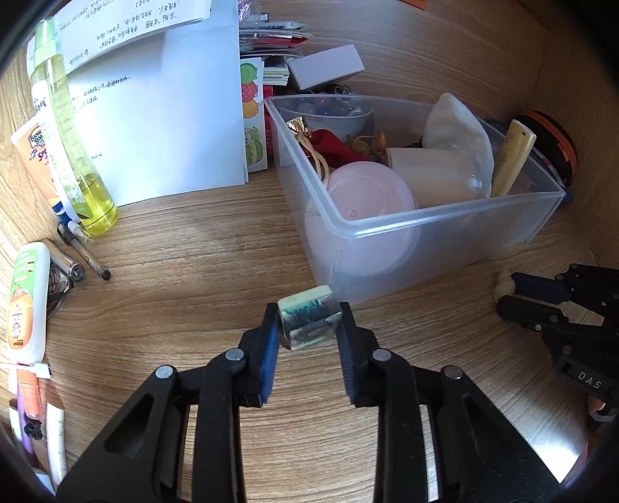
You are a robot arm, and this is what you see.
distance pixel (507,261) to pixel (207,270) (cm) ... 25
distance pixel (401,181) to pixel (135,335) (cm) ... 18
distance pixel (258,148) to pixel (271,186) (cm) ... 4
which farther pixel (135,335) or pixel (271,186) ... pixel (271,186)
farther object (pixel (258,148) | pixel (401,181)) ... pixel (258,148)
which farther pixel (382,276) or pixel (507,261) ... pixel (507,261)
distance camera to pixel (207,270) (cm) ... 15
